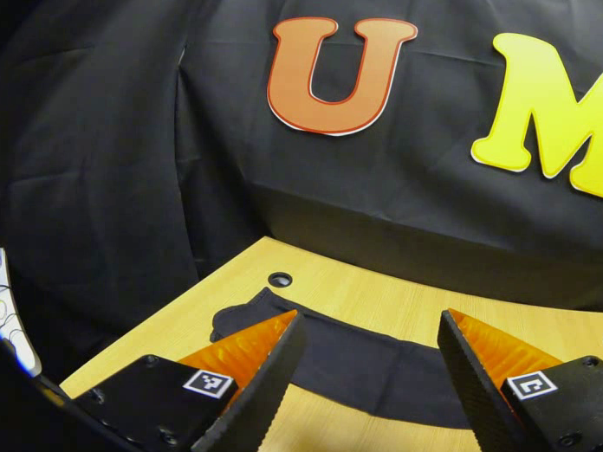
Which object has the greater depth, the jeans at pixel [356, 365] or the table at pixel [382, 305]?
Answer:
table
What's the distance from my viewpoint to pixel [567, 29] (centimeters)? Number only.
Answer:
18.6
How far away from the viewer does pixel [171, 67] sit (centimeters)? Number only.
Answer:
57.3
